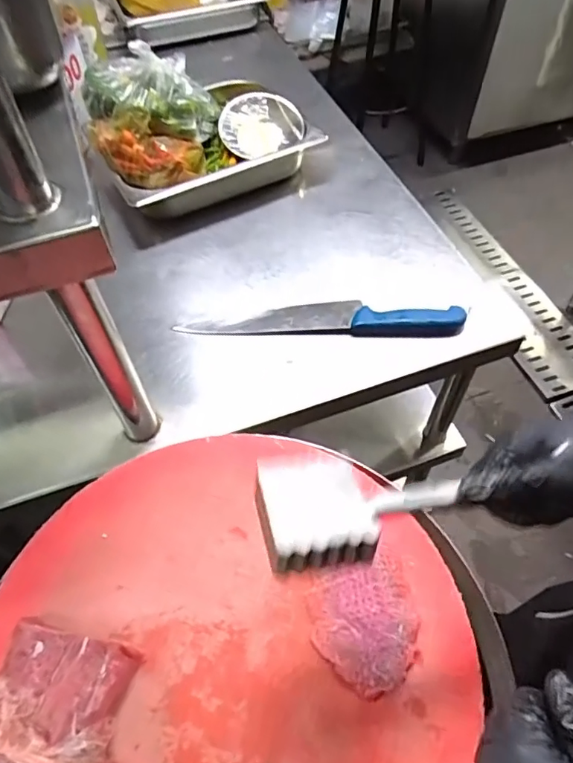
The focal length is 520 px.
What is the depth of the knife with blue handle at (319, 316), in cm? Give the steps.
Opposite edges: (173, 327), (464, 325)
Real span ≈ 37.5 cm
Span in pixels = √((464 - 173)² + (327 - 325)²) = 291 px
Distance = focal length × real span / span in pixels = 520 × 37.5 / 291 = 67.0 cm
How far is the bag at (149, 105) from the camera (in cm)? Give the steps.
Opposite edges: (128, 43), (175, 184)
Real span ≈ 22.3 cm
Span in pixels = √((175 - 128)² + (184 - 43)²) = 149 px
Distance = focal length × real span / span in pixels = 520 × 22.3 / 149 = 77.8 cm
